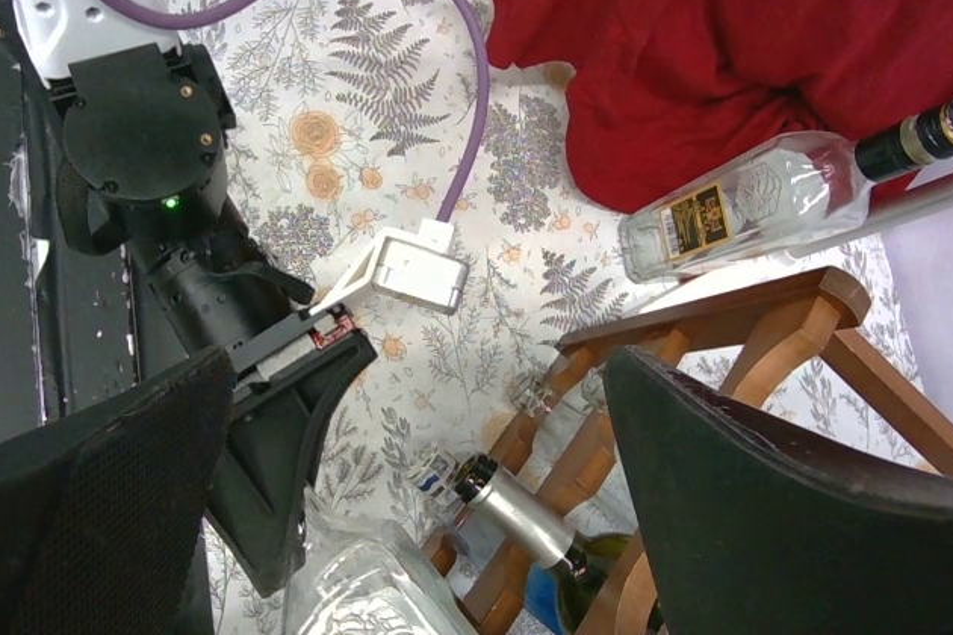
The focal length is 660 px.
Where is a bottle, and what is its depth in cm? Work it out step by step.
Position in the image: (781, 200)
Edges: (787, 133), (817, 239)
Size in pixels = √((817 - 787)² + (239 - 133)²) = 110 px
Actual size ≈ 7.3 cm
Depth = focal length × actual size / size in pixels = 660 × 7.3 / 110 = 43.8 cm
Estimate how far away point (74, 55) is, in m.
0.27
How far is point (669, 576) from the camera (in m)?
0.11
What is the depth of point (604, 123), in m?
0.53
